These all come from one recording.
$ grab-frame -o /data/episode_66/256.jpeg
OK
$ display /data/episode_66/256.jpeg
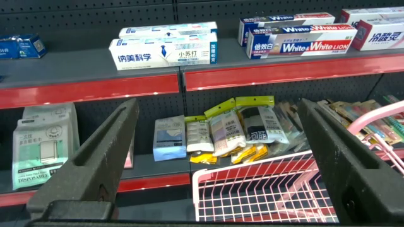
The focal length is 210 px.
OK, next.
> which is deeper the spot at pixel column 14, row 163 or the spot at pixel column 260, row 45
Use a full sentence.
Of the pair the spot at pixel column 14, row 163 and the spot at pixel column 260, row 45, the one farther out is the spot at pixel column 14, row 163.
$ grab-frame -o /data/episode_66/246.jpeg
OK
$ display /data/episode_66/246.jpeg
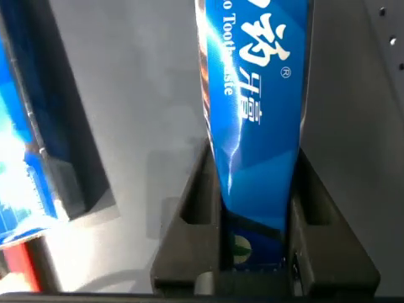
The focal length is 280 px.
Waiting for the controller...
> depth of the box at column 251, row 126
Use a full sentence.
The range from the camera to the box at column 251, row 126 is 3.1 inches.
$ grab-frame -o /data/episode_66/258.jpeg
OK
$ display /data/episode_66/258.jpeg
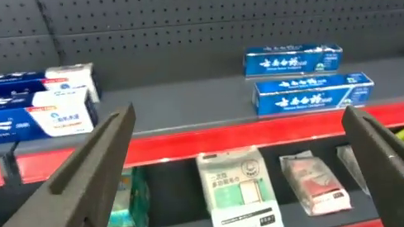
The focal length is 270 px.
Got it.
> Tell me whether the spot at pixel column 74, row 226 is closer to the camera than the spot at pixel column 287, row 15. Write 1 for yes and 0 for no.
1
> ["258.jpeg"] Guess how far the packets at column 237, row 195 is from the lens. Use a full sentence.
The packets at column 237, row 195 lies at roughly 26.5 inches from the camera.
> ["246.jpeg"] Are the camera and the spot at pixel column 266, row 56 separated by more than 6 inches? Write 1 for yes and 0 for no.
0
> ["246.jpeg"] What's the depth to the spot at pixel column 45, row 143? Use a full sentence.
The camera is separated from the spot at pixel column 45, row 143 by 5.3 inches.
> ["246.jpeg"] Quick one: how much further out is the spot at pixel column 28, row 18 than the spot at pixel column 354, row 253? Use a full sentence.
From the viewpoint, the spot at pixel column 28, row 18 is farther than the spot at pixel column 354, row 253 by approximately 4.2 inches.
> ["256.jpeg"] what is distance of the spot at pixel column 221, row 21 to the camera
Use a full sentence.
Seen from the camera, the spot at pixel column 221, row 21 lies at a depth of 25.6 inches.
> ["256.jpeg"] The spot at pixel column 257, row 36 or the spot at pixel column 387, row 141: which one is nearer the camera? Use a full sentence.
Between the spot at pixel column 257, row 36 and the spot at pixel column 387, row 141, the lens is nearest to the spot at pixel column 257, row 36.
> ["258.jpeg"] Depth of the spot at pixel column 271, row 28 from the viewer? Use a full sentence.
The distance from the camera to the spot at pixel column 271, row 28 is 25.1 inches.
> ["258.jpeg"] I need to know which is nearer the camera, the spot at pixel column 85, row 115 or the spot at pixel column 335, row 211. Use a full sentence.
Checking the spot at pixel column 85, row 115 against the spot at pixel column 335, row 211, the one with less depth is the spot at pixel column 85, row 115.
